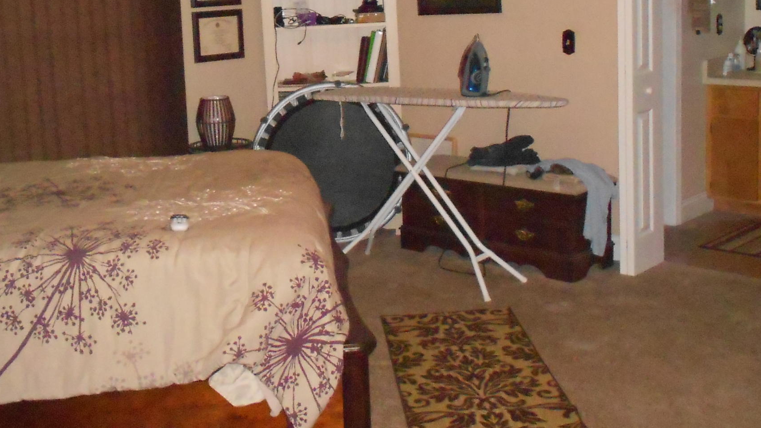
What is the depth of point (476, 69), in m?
4.660
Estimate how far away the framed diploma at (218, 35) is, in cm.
556.3
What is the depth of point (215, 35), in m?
5.552
